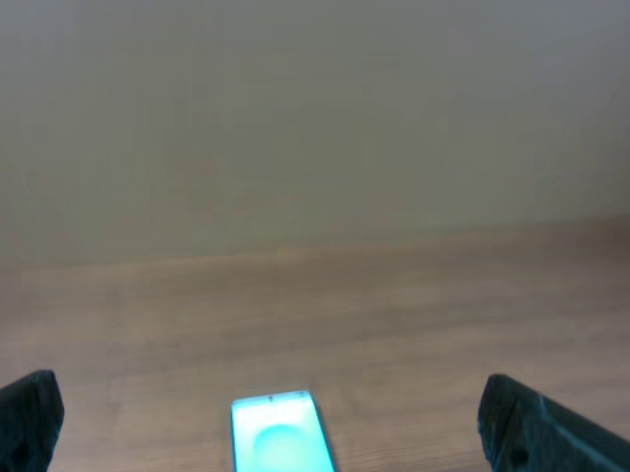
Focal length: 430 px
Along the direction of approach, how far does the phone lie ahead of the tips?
About 14.0 cm.
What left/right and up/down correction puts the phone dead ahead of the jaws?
Right: 0.3 cm; down: 20.0 cm.
